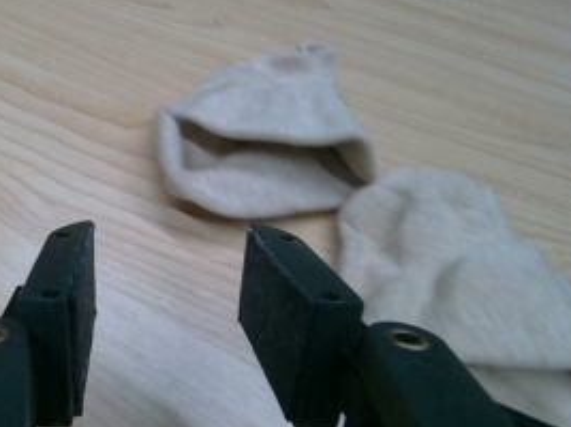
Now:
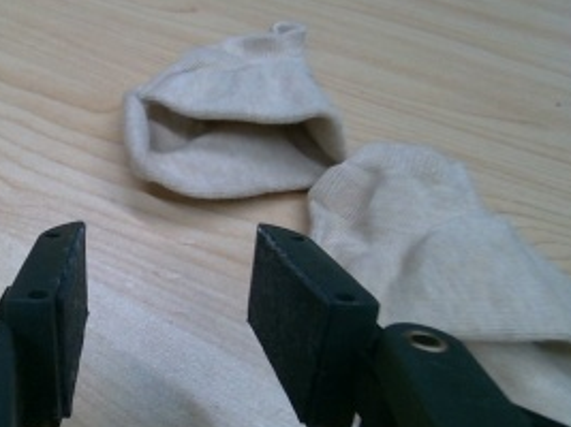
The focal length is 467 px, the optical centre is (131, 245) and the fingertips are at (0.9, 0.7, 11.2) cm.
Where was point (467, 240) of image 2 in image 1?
[498, 265]
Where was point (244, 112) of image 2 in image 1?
[278, 133]
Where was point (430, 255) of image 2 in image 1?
[463, 280]
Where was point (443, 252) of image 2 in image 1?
[475, 278]
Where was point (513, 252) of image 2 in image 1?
[544, 278]
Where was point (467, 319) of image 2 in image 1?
[502, 346]
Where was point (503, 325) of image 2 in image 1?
[538, 353]
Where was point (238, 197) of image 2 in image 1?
[270, 217]
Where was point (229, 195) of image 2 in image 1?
[261, 215]
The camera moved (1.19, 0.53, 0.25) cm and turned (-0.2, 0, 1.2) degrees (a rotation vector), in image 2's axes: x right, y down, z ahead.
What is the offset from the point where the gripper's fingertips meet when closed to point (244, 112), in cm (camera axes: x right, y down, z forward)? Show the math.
In image 1: (278, 133)
Lens distortion: small
With the camera's turn undone = (278, 133) rotated by (0.2, 0, -1.2) degrees = (276, 128)
Parallax in x = 276 - 244 = 32 px
Pixels from centre = 276 - 131 = 145 px
Depth = (focal length × move right - pixels from centre × move ahead) / parallax = (467 × 1.19 - 145 × 0.25) / 32 = (555.73 - 36.25) / 32 = 519.48 / 32 = 16.2 cm
Right of the camera = (x - centre x) × depth / focal length = (244 - 131) × 16.2 / 467 = 3.9 cm
Down from the camera = (y - centre y) × depth / focal length = (112 - 245) × 16.2 / 467 = -4.6 cm
From the fingertips = (right, down, depth) - fingertips = (3.9, -4.6, 16.2) - (0.9, 0.7, 11.2) = (3.0, -5.3, 5.0) cm
Between the fingers? no
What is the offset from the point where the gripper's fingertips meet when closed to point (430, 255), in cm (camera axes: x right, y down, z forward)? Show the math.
In image 1: (463, 280)
Lens distortion: small
With the camera's turn undone = (463, 280) rotated by (0.2, 0, -1.2) degrees = (464, 271)
Parallax in x = 464 - 430 = 34 px
Pixels from centre = 464 - 131 = 333 px
Depth = (focal length × move right - pixels from centre × move ahead) / parallax = (467 × 1.19 - 333 × 0.25) / 34 = (555.73 - 83.25) / 34 = 472.48 / 34 = 13.9 cm
Right of the camera = (x - centre x) × depth / focal length = (430 - 131) × 13.9 / 467 = 8.9 cm
Down from the camera = (y - centre y) × depth / focal length = (255 - 245) × 13.9 / 467 = 0.3 cm
From the fingertips = (right, down, depth) - fingertips = (8.9, 0.3, 13.9) - (0.9, 0.7, 11.2) = (8.0, -0.4, 2.7) cm
Between the fingers? no
